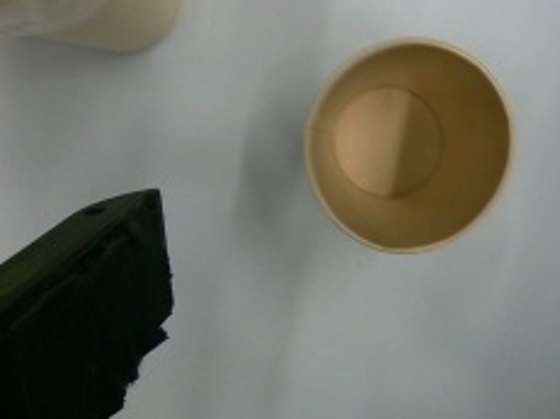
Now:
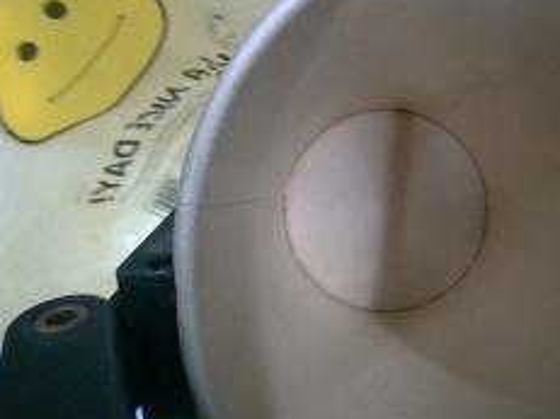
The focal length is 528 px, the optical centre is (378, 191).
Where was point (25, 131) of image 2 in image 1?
out of view
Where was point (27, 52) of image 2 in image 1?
out of view
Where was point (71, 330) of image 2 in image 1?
on the gripper
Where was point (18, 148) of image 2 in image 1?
out of view
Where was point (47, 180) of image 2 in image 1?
out of view
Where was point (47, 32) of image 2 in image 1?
out of view
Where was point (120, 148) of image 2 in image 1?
out of view
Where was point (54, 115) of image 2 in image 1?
out of view
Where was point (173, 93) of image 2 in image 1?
out of view
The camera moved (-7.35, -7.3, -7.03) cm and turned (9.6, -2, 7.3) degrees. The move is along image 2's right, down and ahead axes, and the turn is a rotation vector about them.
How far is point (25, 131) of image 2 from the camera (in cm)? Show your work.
In image 1: out of view, so can't triangulate
Depth by eye ≈ 22.2 cm
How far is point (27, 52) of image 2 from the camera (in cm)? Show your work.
In image 1: out of view, so can't triangulate
Depth by eye ≈ 21.2 cm
